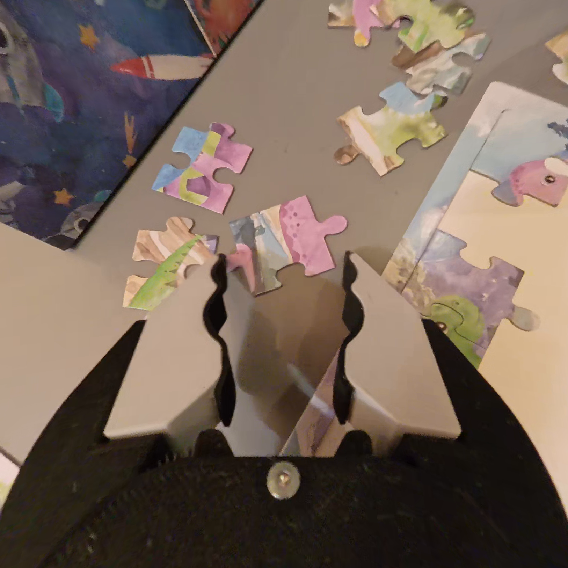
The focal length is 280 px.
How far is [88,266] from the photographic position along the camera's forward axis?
0.162m

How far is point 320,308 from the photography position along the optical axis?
14.7 cm

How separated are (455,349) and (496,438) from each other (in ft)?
0.087

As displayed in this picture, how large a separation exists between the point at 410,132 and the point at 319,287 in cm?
10.6

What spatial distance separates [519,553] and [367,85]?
0.209 meters

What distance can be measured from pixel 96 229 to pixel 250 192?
93 mm

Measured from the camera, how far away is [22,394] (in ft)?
0.491

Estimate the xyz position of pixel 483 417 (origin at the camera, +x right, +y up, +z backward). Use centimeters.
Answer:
(4.6, -3.1, -6.3)

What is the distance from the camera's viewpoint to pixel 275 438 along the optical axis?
135 mm

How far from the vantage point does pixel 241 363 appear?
144mm

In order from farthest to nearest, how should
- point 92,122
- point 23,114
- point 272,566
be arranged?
point 92,122 → point 23,114 → point 272,566

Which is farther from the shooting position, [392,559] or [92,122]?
[92,122]

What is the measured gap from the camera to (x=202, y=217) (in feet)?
0.538

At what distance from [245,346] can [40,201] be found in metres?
0.125

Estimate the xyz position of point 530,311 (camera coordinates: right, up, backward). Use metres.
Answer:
(0.122, -0.014, -0.137)

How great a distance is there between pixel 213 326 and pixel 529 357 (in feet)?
0.486

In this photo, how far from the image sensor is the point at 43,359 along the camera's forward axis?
0.153 meters

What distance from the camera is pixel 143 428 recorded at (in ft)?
0.203

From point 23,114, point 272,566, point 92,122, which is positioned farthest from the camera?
point 92,122

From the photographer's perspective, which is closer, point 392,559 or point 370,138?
point 392,559

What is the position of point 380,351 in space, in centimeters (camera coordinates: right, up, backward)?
(2.8, -2.0, -8.1)

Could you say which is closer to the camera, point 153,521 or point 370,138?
point 153,521

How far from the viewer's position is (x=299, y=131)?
0.558 feet
